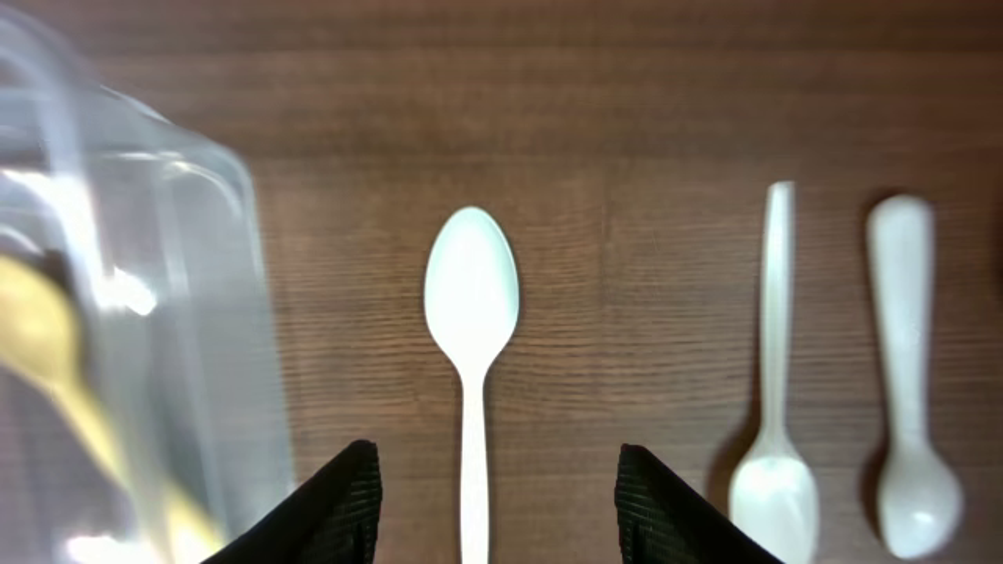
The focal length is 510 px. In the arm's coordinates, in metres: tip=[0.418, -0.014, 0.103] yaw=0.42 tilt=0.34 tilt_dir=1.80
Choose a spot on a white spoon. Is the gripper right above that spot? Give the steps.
White spoon: pixel (472, 279)
Spot straight below the gripper: (479, 341)
Error right in the image ≈ -0.003 m
Error up in the image ≈ 0.024 m
Image right, in the arm's axes = (cos(yaw), sin(yaw)) = (cos(0.42), sin(0.42)) = (0.913, 0.408)
Image up, in the arm's axes = (-sin(yaw), cos(yaw)) = (-0.408, 0.913)
Move = error right · image right + error up · image up = -0.003 · (0.913, 0.408) + 0.024 · (-0.408, 0.913) = (-0.013, 0.021) m
New position = tip + move = (0.418, -0.014) + (-0.013, 0.021) = (0.405, 0.007) m
Length of the move = √((-0.013)² + 0.021²) = 0.025 m
Lined up (within 0.02 m)? 0.025 ≥ 0.02, so no
